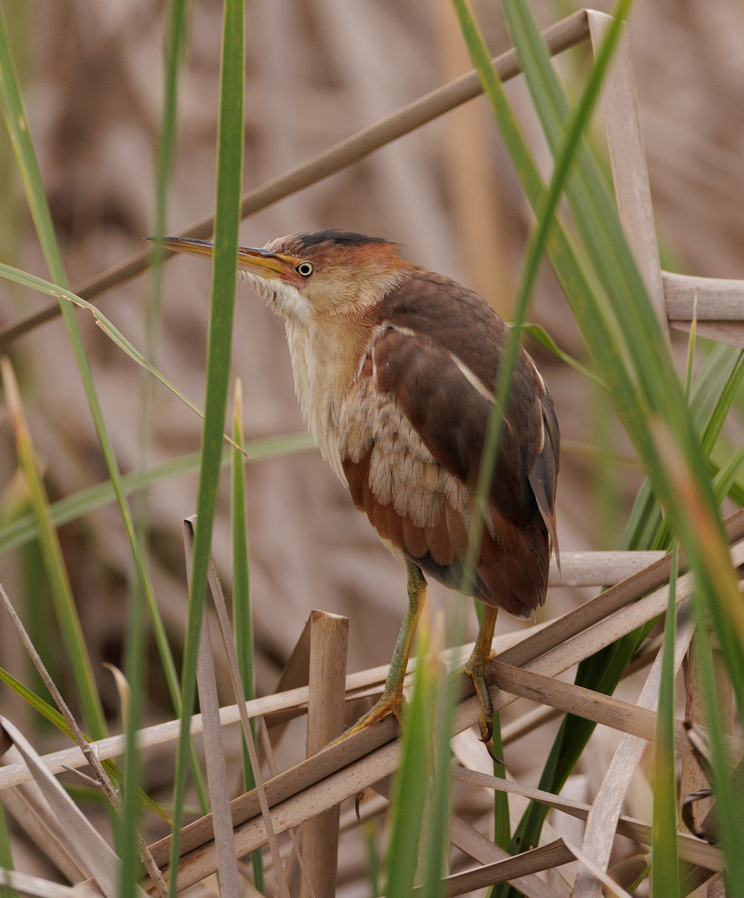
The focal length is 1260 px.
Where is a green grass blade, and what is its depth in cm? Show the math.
Position in the image: (245, 601)
Endpoints: (237, 378), (263, 892)
Span in pixels = √((263 − 237)² + (892 − 378)²) = 515 px
Physical span ≈ 20.4 cm
Depth = focal length × physical span / span in pixels = 1260 × 20.4 / 515 = 49.9 cm
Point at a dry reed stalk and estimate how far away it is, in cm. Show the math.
Position in the image: (630, 161)
Endpoints: (603, 13), (668, 336)
Span in pixels = √((668 − 603)² + (336 − 13)²) = 329 px
Physical span ≈ 14.1 cm
Depth = focal length × physical span / span in pixels = 1260 × 14.1 / 329 = 54.0 cm
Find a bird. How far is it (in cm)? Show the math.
Position in the image: (417, 423)
Endpoints: (323, 233), (489, 744)
Span in pixels = √((489 − 323)² + (744 − 233)²) = 537 px
Physical span ≈ 22.8 cm
Depth = focal length × physical span / span in pixels = 1260 × 22.8 / 537 = 53.5 cm
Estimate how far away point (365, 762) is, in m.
0.488
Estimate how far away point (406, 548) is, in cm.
53.7
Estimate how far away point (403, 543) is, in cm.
53.8
